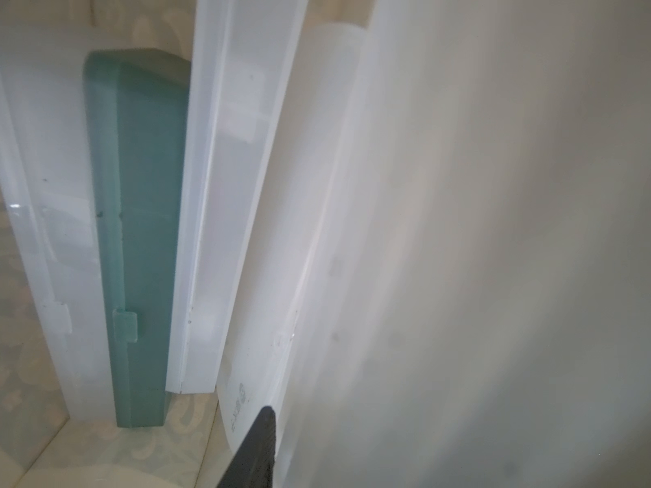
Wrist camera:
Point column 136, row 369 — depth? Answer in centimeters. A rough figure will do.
The distance from the camera to point column 136, row 369 is 14 cm.
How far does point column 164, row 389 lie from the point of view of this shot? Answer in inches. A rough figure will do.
Point column 164, row 389 has a depth from the camera of 6 in.
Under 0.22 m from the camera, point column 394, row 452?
yep
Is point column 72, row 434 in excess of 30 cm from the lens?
nope
